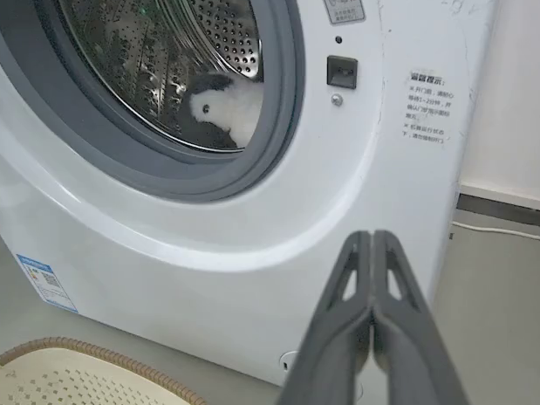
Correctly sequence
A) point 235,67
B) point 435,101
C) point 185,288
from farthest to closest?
point 235,67, point 185,288, point 435,101

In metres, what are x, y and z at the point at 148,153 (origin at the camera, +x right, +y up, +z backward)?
(-0.135, 0.056, -0.532)

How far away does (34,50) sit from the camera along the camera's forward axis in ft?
1.624

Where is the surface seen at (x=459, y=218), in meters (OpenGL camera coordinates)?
(0.404, -0.033, -0.867)

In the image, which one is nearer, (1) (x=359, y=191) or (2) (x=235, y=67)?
(1) (x=359, y=191)

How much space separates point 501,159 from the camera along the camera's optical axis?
78.9cm

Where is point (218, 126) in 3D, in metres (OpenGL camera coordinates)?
(-0.067, 0.102, -0.610)

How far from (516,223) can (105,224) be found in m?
0.762

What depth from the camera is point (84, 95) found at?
1.767 feet

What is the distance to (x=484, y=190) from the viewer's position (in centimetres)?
83.8

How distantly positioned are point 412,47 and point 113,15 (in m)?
0.403

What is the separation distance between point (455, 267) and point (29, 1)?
2.391ft

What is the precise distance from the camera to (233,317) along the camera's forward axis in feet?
1.767

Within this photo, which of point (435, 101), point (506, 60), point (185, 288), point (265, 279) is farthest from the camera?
point (506, 60)

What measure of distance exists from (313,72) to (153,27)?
1.056 feet

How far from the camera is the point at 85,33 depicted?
1.780 feet

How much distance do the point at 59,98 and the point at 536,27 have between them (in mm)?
693

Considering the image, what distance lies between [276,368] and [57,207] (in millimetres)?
334

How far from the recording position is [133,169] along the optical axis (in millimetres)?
497

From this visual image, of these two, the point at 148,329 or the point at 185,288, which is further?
the point at 148,329

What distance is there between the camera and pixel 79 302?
2.342 feet

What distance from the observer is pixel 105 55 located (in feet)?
1.833

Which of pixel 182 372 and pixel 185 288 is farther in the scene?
pixel 182 372
